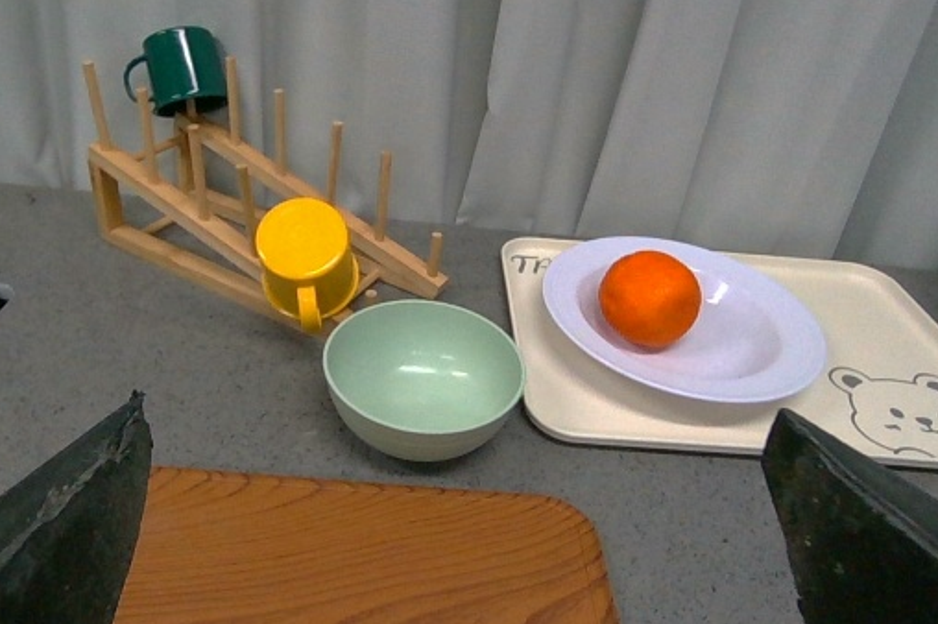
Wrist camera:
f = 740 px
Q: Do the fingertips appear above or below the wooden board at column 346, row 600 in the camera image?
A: Above.
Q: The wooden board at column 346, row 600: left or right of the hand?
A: Left.
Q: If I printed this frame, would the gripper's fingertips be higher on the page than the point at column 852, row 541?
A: Yes.
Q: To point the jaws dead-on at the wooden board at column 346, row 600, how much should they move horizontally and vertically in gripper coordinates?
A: 1 in to the left, 11 in down.
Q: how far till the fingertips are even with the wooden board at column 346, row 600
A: About 7 in.
